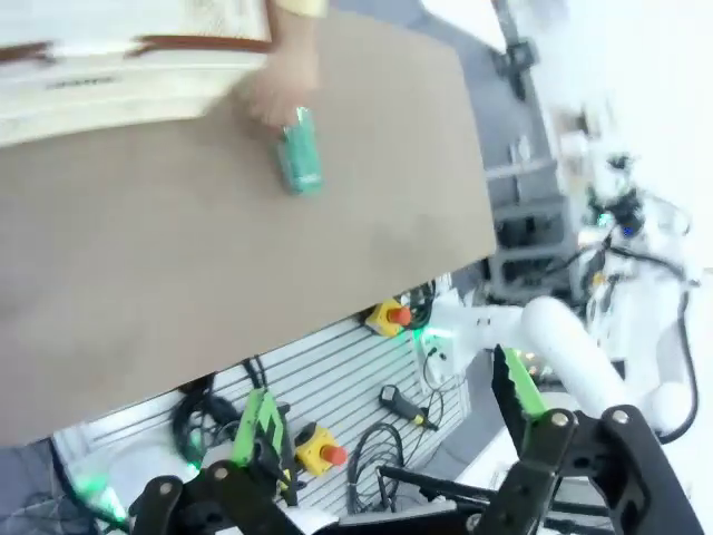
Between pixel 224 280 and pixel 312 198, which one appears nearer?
pixel 224 280

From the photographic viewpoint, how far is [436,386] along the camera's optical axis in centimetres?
108.4

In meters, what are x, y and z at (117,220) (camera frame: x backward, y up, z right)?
(-0.422, 0.079, -0.299)

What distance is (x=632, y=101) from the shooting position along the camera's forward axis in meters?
3.330

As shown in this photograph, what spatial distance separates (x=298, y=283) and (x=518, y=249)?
2.693 m

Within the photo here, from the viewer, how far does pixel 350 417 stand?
34.80 inches

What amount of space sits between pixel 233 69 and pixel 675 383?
88.8 cm

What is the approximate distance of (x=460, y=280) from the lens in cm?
294.3

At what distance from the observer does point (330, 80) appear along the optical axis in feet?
2.208

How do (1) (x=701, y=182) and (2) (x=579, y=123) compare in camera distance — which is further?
(1) (x=701, y=182)

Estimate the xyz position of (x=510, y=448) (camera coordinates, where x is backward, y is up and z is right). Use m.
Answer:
(-1.239, -0.559, 0.502)

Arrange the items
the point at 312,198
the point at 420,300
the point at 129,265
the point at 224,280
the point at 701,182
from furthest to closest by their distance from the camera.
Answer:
the point at 701,182
the point at 420,300
the point at 312,198
the point at 224,280
the point at 129,265

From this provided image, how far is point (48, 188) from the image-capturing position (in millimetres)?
355

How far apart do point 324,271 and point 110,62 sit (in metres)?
0.460

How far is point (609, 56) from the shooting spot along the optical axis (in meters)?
3.319

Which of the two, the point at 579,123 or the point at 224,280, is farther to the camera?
the point at 579,123

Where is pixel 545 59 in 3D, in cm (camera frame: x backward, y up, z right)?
(-392.0, 267.1, 214.9)

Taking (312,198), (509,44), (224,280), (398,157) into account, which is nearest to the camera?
(224,280)

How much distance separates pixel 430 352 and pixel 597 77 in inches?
168.76

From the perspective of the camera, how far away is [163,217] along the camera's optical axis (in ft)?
1.528

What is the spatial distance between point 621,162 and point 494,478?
91.25 inches

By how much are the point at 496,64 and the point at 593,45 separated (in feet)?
4.007

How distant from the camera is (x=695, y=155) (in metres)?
2.972
